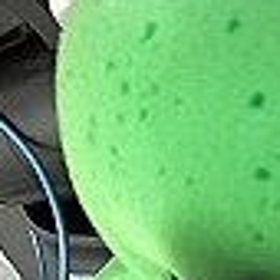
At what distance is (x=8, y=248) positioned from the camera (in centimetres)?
35.5

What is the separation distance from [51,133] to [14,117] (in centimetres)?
2.6

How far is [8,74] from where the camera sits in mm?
180

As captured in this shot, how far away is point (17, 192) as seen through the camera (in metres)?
0.214

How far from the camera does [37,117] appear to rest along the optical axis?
0.168 m

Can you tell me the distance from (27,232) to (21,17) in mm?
262

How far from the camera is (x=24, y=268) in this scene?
349 millimetres

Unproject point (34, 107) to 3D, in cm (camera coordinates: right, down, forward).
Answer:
(-5.9, -1.9, 16.8)

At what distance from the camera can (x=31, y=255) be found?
33.7cm

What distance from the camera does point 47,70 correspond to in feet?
0.543

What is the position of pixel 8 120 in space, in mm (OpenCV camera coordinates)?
(-78, -12, 177)

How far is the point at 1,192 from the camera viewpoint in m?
0.218

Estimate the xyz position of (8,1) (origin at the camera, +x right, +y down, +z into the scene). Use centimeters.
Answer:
(-5.7, -6.0, 12.9)

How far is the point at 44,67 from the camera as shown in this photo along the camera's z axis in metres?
0.167
